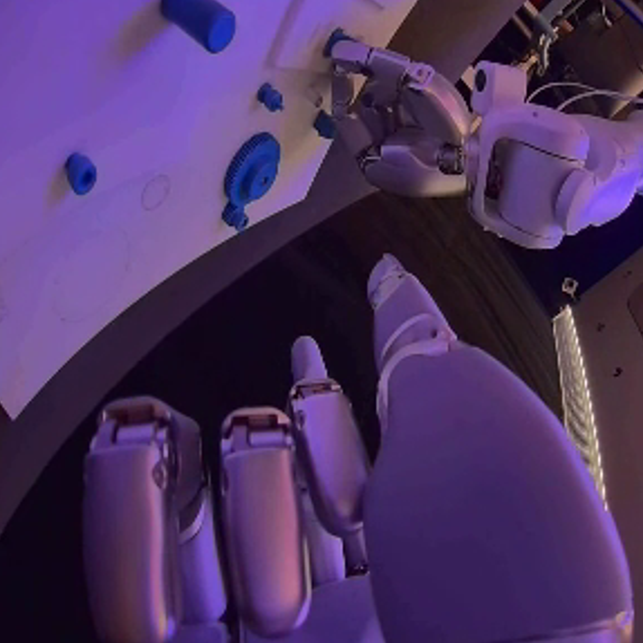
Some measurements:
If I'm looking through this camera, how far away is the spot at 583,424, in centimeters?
133 cm or so.
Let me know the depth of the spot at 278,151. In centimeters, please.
28 cm, roughly.
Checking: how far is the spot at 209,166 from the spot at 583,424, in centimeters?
It's about 209 cm.
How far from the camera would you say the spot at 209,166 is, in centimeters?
That's 23 cm.
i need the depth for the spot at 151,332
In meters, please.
Around 0.32 m.
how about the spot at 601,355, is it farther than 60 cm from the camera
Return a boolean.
True
